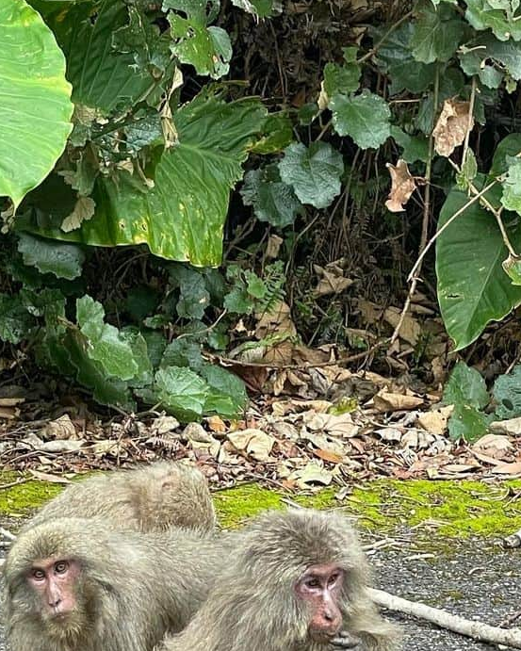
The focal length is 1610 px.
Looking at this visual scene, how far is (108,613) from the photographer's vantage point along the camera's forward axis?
4.26 metres

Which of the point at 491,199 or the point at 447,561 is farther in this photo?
the point at 491,199

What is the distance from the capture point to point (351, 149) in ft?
27.9

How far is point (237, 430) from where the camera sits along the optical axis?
7.48 metres

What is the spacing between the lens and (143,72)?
700cm

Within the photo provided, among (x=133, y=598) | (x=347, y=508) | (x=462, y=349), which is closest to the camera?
(x=133, y=598)

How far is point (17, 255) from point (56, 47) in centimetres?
193

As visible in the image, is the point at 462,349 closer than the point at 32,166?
No

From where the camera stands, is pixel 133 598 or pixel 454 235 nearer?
pixel 133 598

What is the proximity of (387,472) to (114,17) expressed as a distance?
2.32 metres

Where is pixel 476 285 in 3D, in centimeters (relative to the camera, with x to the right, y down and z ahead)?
(100, -18, 755)

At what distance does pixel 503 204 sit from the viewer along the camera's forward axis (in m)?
7.41

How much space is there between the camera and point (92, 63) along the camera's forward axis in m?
7.15

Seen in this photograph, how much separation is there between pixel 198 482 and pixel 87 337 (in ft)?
6.89

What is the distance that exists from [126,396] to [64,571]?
3.29 metres

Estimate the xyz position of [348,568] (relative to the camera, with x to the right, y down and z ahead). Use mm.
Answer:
(221, 612, 4036)

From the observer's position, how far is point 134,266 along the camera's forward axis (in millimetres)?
8148

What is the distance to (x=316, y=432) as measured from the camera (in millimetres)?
7497

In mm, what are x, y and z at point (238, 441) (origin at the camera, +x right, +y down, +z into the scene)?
(-98, 527, 7307)

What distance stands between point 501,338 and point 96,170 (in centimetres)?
233

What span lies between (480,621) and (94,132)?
9.11 feet

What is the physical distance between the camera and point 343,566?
158 inches

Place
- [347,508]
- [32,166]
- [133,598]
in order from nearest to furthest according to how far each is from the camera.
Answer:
[133,598], [32,166], [347,508]
